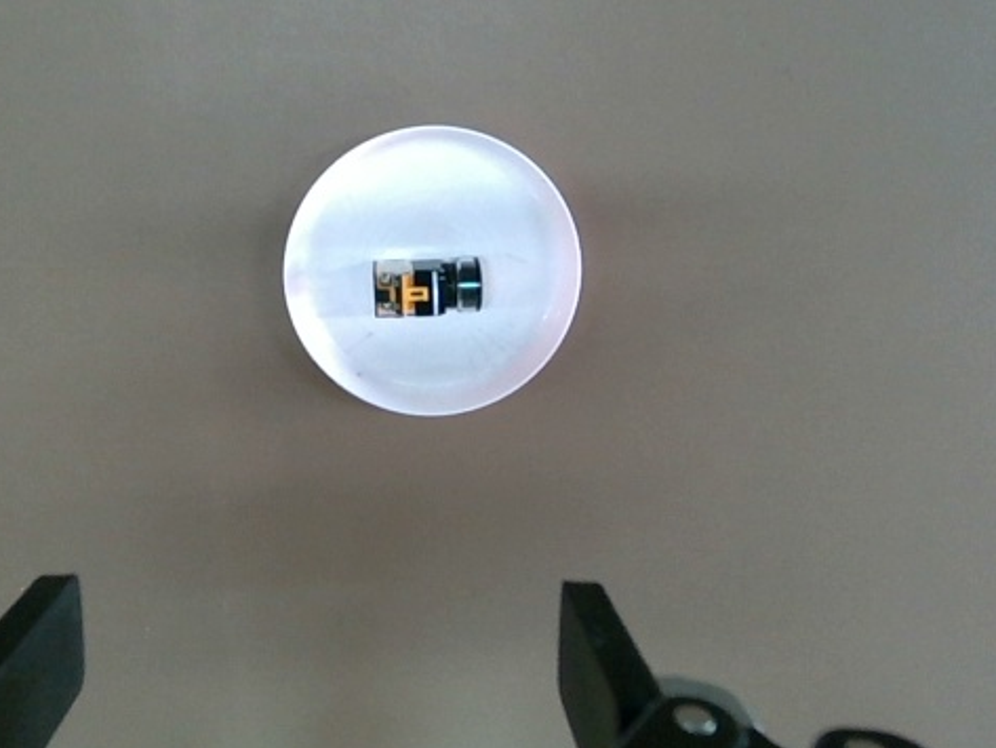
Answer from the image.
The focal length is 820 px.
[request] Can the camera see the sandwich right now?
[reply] No.
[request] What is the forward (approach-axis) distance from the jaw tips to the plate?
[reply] 37.5 centimetres.
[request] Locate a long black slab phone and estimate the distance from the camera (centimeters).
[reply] No long black slab phone in this image.
